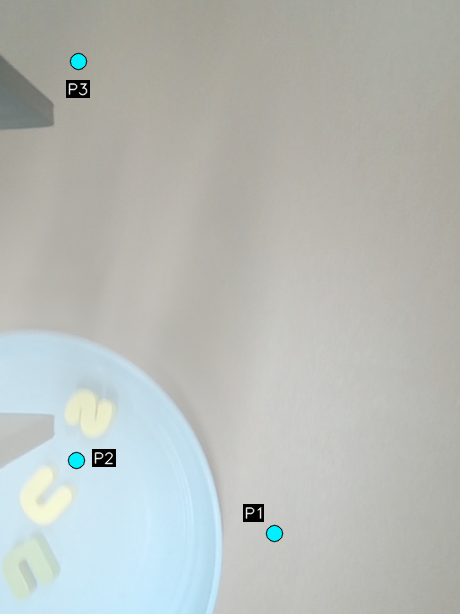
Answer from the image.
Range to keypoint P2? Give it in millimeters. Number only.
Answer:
245
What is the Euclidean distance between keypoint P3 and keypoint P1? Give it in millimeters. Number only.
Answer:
283
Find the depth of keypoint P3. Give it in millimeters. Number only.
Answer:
283
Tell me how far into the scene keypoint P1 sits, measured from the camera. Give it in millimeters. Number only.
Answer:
237
